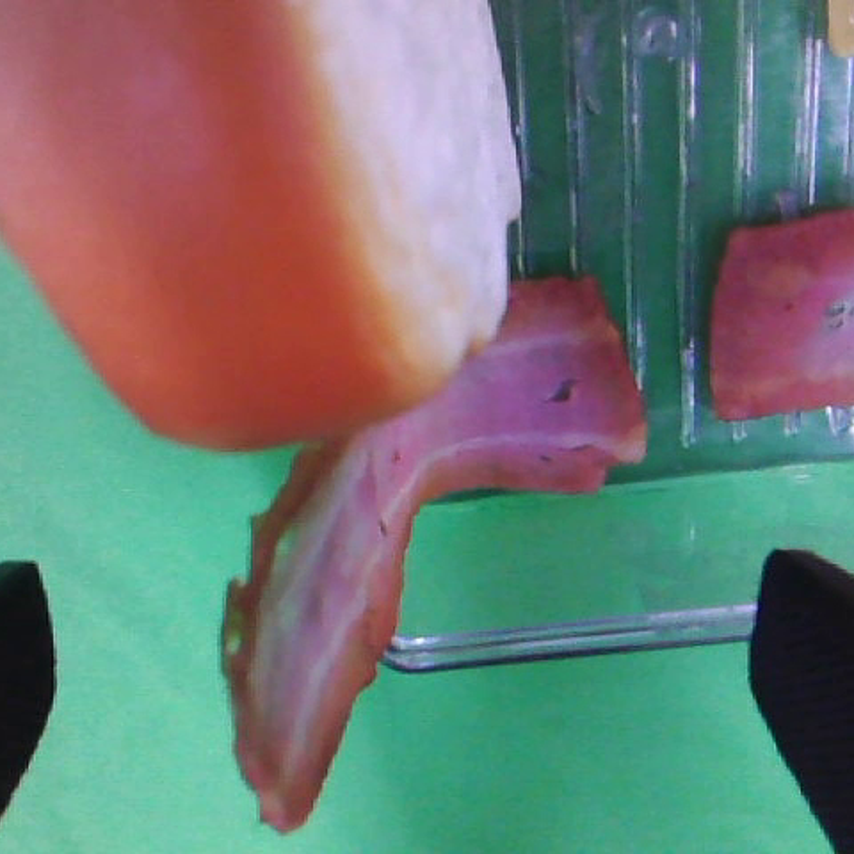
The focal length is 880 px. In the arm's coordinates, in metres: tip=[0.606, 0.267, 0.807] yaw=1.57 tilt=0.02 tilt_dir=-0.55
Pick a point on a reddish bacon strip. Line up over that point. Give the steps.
Reddish bacon strip: at (541, 410)
Where the gripper would land: (401, 476)
Gap right in the picture ≈ 0.031 m
Gap up in the picture ≈ 0.000 m
Picture right, in the arm's axes = (cos(yaw), sin(yaw)) = (cos(1.57), sin(1.57)) = (0.001, 1.000)
Picture up, in the arm's axes = (-sin(yaw), cos(yaw)) = (-1.000, 0.001)
Move = gap right * picture right + gap up * picture up = 0.031 * (0.001, 1.000) + 0.000 * (-1.000, 0.001) = (0.000, 0.031) m
Target = tip + move = (0.606, 0.267) + (0.000, 0.031) = (0.606, 0.298) m
Distance to move = sqrt(0.000^2 + 0.031^2) = 0.031 m
Lined up before the move (within 0.02 m)? 0.031 >= 0.02, so no
